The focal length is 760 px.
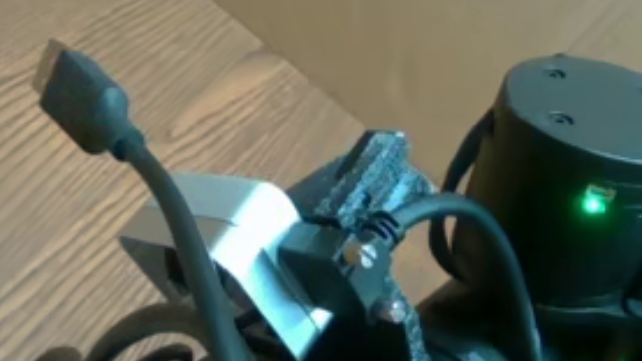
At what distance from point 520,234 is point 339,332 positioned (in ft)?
0.212

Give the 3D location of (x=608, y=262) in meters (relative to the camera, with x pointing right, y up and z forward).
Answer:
(0.079, -0.023, 0.211)

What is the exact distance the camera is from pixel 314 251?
6.14 inches

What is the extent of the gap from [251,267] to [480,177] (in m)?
0.088

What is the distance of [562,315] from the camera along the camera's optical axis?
22.0 cm

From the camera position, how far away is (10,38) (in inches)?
24.35

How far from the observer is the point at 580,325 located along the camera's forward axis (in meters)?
0.223

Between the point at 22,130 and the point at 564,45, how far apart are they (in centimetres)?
54.0

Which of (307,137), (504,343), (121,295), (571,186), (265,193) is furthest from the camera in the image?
(307,137)

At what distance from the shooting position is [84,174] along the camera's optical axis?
56.6 cm

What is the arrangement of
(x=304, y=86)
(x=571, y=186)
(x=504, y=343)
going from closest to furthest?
(x=571, y=186) < (x=504, y=343) < (x=304, y=86)

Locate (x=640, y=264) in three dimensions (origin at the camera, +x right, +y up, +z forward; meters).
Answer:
(0.089, -0.024, 0.216)

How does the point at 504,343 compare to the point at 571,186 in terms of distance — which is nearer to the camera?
the point at 571,186

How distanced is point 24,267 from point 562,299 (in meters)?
0.371

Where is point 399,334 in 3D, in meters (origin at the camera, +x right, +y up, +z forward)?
(0.018, -0.035, 0.171)

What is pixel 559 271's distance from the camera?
21.2cm

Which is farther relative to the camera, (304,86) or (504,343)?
(304,86)

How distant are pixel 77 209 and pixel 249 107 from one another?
0.269 meters

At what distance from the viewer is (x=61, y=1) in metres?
0.696

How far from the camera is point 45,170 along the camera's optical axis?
1.792 feet

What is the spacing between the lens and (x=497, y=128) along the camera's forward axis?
0.695ft

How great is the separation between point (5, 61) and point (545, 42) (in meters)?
0.526
